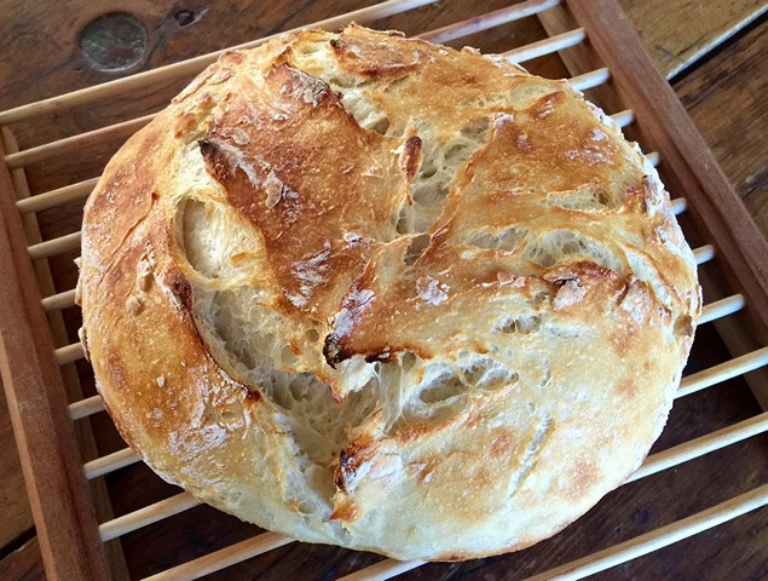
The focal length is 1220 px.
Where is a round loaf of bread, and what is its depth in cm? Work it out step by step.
Location: (387, 297)
Opposite edges: (82, 243), (687, 345)
Size in pixels = √((687 - 82)² + (345 - 243)²) = 614 px
True size ≈ 22.5 cm
Distance from the camera = focal length × true size / size in pixels = 1220 × 22.5 / 614 = 44.7 cm
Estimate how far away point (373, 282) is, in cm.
43.3
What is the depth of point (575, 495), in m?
0.452
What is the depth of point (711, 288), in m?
0.566
